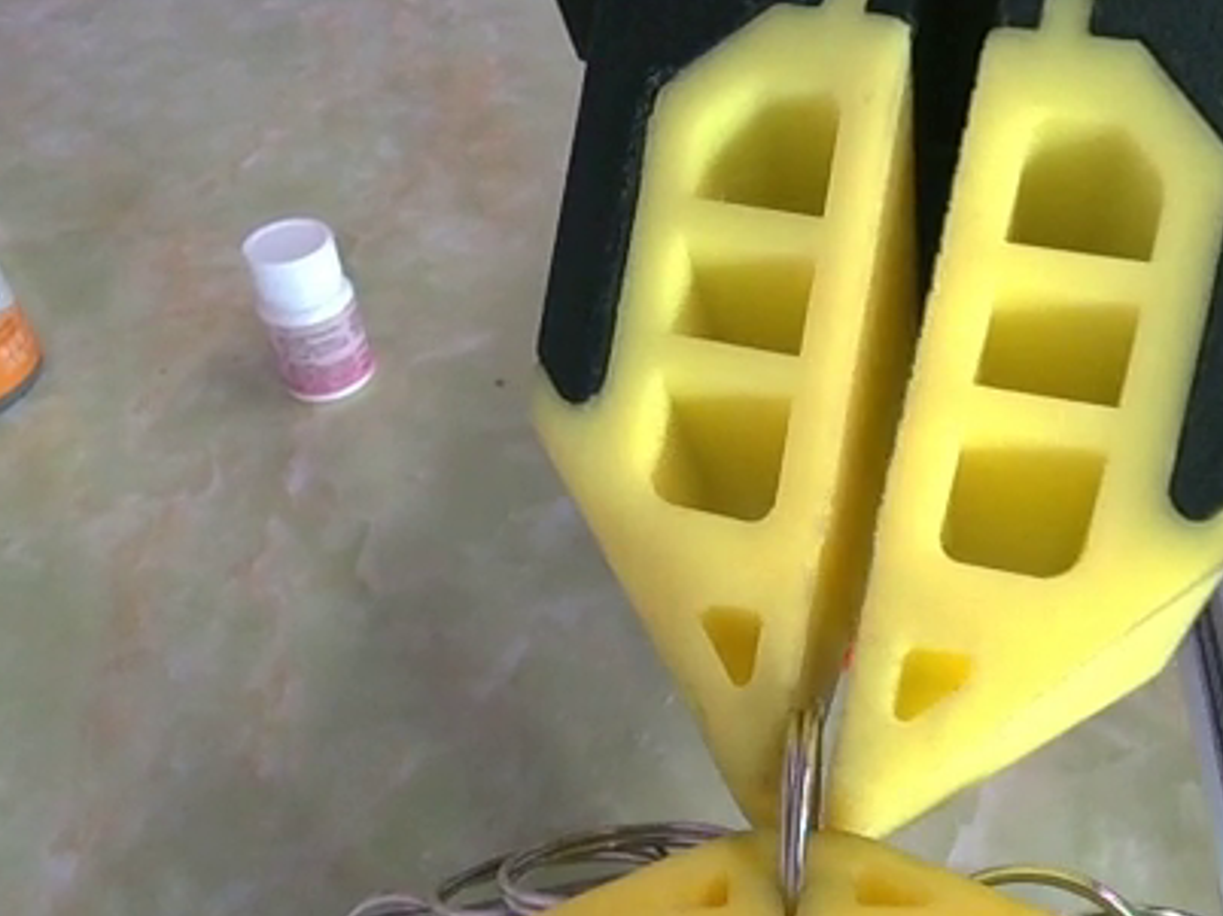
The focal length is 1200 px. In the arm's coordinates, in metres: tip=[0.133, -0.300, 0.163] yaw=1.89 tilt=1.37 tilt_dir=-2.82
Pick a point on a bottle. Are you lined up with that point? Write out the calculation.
Bottle: pixel (305, 296)
Spot straight below the gripper: (789, 820)
Error right in the image ≈ -0.147 m
Error up in the image ≈ 0.239 m
Image right, in the arm's axes = (cos(yaw), sin(yaw)) = (cos(1.89), sin(1.89)) = (-0.314, 0.949)
Image up, in the arm's axes = (-sin(yaw), cos(yaw)) = (-0.949, -0.314)
Move = error right * image right + error up * image up = -0.147 * (-0.314, 0.949) + 0.239 * (-0.949, -0.314) = (-0.181, -0.215) m
Goal = tip + move = (0.133, -0.300) + (-0.181, -0.215) = (-0.048, -0.515) m
Distance to move = sqrt((-0.181)^2 + (-0.215)^2) = 0.281 m
Lined up (within 0.02 m)? 0.281 >= 0.02, so no
